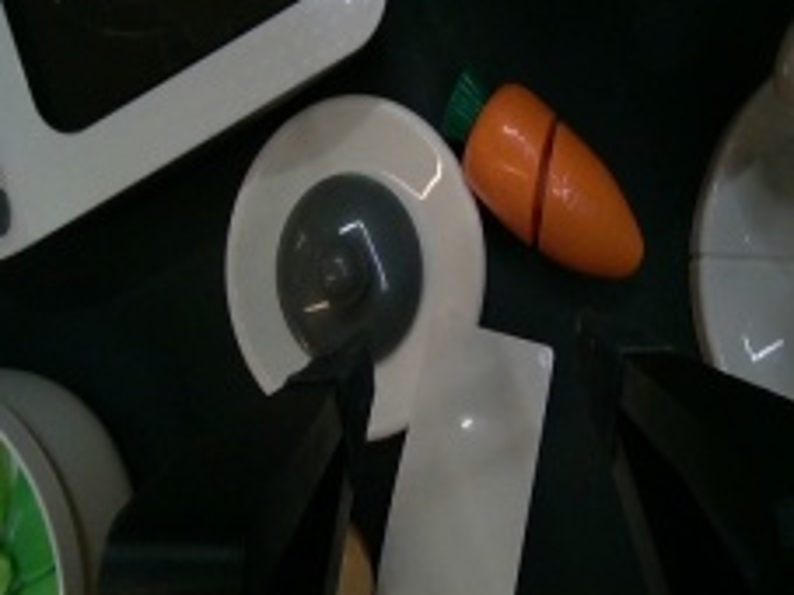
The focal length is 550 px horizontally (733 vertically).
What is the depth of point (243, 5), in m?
0.200
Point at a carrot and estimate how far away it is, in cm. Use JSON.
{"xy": [561, 176], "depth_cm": 19.9}
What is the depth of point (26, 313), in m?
0.220
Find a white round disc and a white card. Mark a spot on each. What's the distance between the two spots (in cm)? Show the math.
White round disc: pixel (445, 236), depth ≈ 21.4 cm
White card: pixel (477, 502), depth ≈ 21.7 cm
Offset across the image ≈ 7.9 cm
Depth offset = 21.7 - 21.4 = 0.3 cm
Total distance = sqrt(offset across the image^2 + depth offset^2) = sqrt(7.9^2 + 0.3^2) = 7.9 cm
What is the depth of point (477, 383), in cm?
21.8
